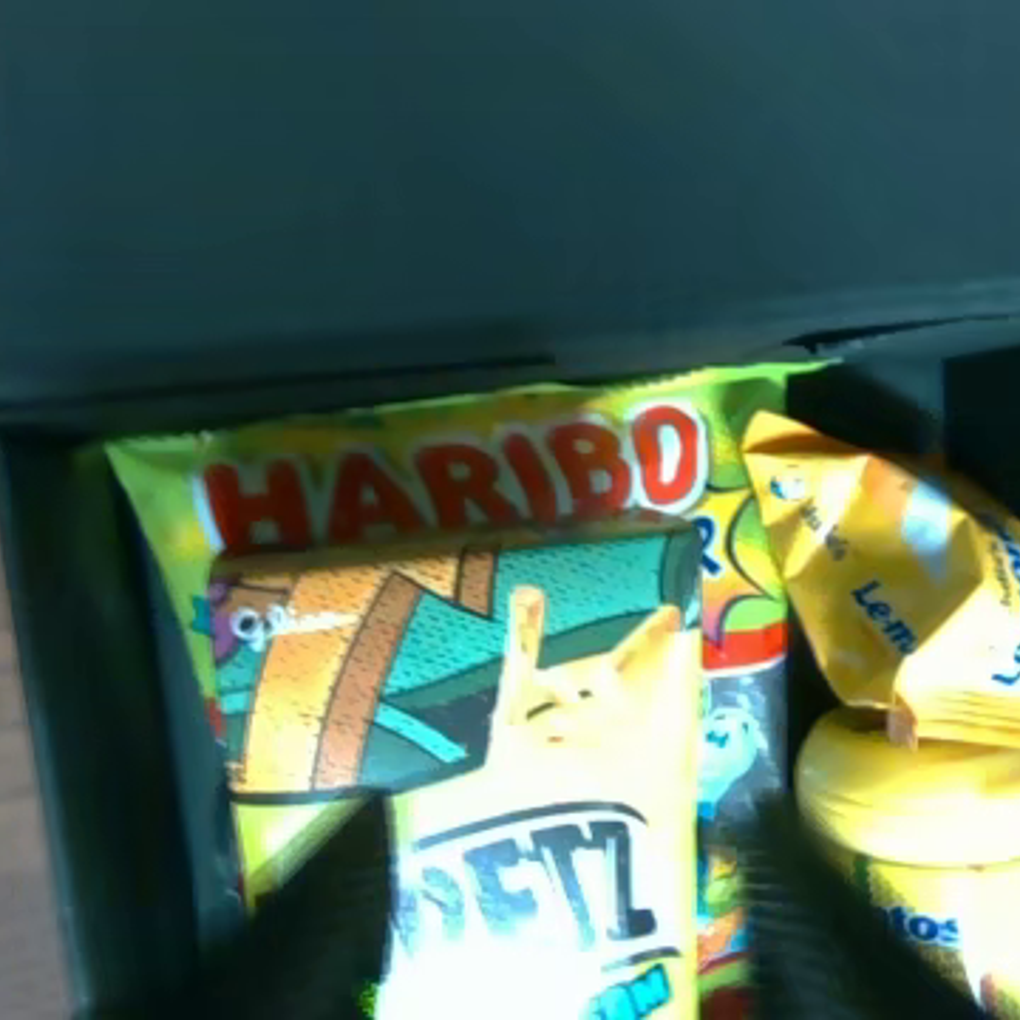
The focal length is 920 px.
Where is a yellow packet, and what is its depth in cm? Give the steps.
Location: (925, 579)
Edges: (867, 703), (950, 480)
Size in the image = sqrt((950 - 867)^2 + (703 - 480)^2) = 238 px
Actual size ≈ 4.8 cm
Depth = focal length * actual size / size in the image = 920 * 4.8 / 238 = 18.6 cm
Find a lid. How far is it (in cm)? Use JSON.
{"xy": [358, 185], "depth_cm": 13.2}
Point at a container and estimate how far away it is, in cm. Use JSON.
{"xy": [942, 825], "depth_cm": 17.9}
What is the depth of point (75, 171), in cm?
12.5
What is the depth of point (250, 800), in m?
0.131
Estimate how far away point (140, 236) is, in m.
0.123
